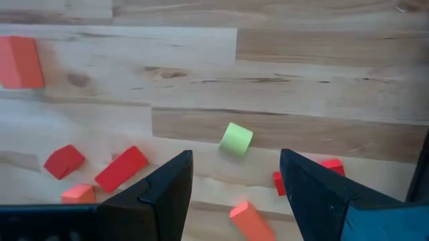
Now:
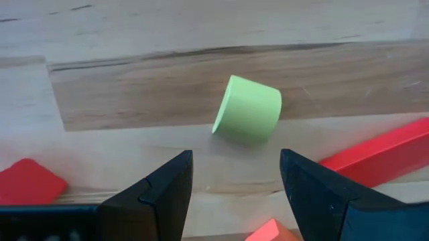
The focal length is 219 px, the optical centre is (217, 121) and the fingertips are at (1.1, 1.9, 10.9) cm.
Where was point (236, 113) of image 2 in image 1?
[229, 140]
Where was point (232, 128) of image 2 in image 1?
[226, 147]
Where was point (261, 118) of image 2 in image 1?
[240, 144]
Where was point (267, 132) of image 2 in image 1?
[243, 152]
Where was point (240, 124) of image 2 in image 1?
[230, 146]
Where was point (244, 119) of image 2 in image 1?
[231, 144]
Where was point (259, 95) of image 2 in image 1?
[242, 133]
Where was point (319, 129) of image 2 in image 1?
[274, 155]
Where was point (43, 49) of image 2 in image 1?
[150, 101]
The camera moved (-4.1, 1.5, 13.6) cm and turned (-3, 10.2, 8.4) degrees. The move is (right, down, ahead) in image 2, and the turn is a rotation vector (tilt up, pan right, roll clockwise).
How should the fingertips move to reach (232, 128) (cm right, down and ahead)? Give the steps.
In image 1: (226, 147)
Lens distortion: small
Corrected for the turn = (226, 147) rotated by (3, -10.2, -8.4) degrees = (190, 137)
Shift in x = 190 − 232 = -42 px
Pixels from centre = 190 − 217 = -27 px
Depth = (focal length × move right − pixels from centre × move ahead) / shift = (219 × (-4.1) − (-27) × 13.6) / (-42) = (-897.9 − (-367.2)) / (-42) = -530.7 / (-42) = 12.6 cm
Right of the camera = (x − centre x) × depth / focal length = (232 − 217) × 12.6 / 219 = 0.9 cm
Down from the camera = (y − centre y) × depth / focal length = (128 − 121) × 12.6 / 219 = 0.4 cm
From the fingertips = (right, down, depth) − fingertips = (0.9, 0.4, 12.6) − (1.1, 1.9, 10.9) = (-0.2, -1.5, 1.7) cm
Between the fingers? no
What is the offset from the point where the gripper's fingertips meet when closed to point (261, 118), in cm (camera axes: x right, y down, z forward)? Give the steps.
In image 1: (240, 144)
Lens distortion: small
Corrected for the turn = (240, 144) rotated by (3, -10.2, -8.4) degrees = (203, 132)
Shift in x = 203 − 261 = -58 px
Pixels from centre = 203 − 217 = -14 px
Depth = (focal length × move right − pixels from centre × move ahead) / shift = (219 × (-4.1) − (-14) × 13.6) / (-58) = (-897.9 − (-190.4)) / (-58) = -707.5 / (-58) = 12.2 cm
Right of the camera = (x − centre x) × depth / focal length = (261 − 217) × 12.2 / 219 = 2.5 cm
Down from the camera = (y − centre y) × depth / focal length = (118 − 121) × 12.2 / 219 = -0.2 cm
From the fingertips = (right, down, depth) − fingertips = (2.5, -0.2, 12.2) − (1.1, 1.9, 10.9) = (1.4, -2.1, 1.3) cm
Between the fingers? no
